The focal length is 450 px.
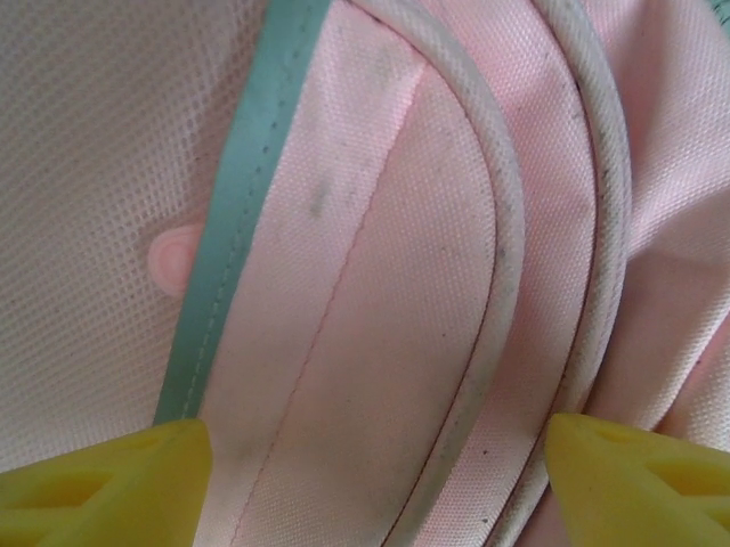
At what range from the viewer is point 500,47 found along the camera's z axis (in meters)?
0.076

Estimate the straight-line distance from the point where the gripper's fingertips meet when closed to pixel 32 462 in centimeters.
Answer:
7.7

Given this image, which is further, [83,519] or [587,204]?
[587,204]

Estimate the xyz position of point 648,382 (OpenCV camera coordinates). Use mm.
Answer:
(55, 21, 87)

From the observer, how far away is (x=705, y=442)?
3.19 inches

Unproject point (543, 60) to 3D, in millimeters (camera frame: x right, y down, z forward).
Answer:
(31, -38, 78)

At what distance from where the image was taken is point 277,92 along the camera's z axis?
7.3cm

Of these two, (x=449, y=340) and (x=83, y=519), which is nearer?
(x=83, y=519)

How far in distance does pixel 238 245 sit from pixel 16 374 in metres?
0.058

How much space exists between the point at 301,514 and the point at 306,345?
4.0cm

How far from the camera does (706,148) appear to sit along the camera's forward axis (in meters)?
0.080

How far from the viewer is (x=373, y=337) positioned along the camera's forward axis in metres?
0.086

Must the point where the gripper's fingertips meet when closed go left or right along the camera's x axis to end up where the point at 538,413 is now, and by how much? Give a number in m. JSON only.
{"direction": "right", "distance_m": 0.034}

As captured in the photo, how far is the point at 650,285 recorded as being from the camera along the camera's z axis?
8.8 cm

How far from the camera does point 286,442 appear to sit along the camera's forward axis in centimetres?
9.5

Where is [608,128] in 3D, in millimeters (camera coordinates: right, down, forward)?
(43, -26, 79)

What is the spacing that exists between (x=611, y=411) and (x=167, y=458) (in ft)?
0.284

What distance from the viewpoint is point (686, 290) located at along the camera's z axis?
0.277 feet

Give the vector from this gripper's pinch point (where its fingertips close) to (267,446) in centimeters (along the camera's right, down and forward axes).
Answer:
(-2.4, 0.3, 0.2)

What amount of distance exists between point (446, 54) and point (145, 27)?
0.169 feet

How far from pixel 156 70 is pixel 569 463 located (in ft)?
0.339

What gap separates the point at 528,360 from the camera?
90 mm

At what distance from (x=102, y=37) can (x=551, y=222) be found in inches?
3.41

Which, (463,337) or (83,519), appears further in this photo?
(463,337)

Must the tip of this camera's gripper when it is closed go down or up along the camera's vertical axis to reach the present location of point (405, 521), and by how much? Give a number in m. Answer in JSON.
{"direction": "down", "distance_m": 0.019}
